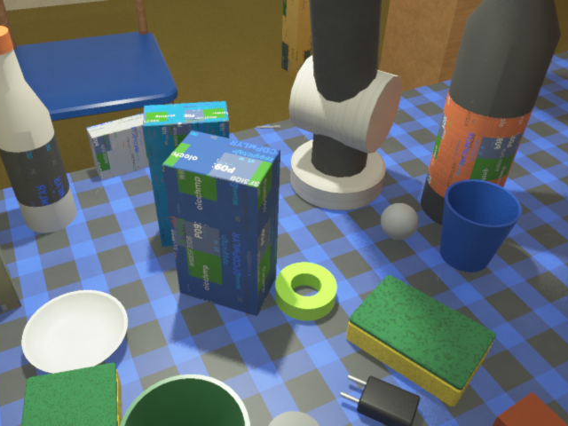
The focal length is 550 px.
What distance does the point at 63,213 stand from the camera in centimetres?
63.5

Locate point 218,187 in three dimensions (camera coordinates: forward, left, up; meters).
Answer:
(0.461, 0.055, 0.021)

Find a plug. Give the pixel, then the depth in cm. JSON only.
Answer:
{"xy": [384, 402], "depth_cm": 46.9}

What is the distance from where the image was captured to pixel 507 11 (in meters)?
0.51

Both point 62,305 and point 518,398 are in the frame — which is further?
point 62,305

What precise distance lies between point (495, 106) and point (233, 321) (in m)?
0.34

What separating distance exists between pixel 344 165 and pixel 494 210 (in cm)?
17.7

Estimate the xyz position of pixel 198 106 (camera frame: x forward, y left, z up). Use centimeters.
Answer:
(54.8, 8.6, 10.6)

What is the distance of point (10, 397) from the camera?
47.9cm

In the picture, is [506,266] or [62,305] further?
[506,266]

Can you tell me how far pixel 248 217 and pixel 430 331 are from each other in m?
0.20

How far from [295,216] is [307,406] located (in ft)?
0.83

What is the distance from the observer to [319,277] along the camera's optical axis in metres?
0.57

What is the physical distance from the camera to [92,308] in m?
0.55

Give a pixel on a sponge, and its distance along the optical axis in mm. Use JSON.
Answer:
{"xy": [420, 338], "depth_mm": 503}

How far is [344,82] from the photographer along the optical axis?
584mm

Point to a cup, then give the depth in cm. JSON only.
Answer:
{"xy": [470, 237], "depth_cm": 57.2}

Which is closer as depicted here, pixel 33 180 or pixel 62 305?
pixel 62 305

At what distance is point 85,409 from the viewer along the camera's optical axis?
0.44 metres

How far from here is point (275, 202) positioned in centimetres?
51.6
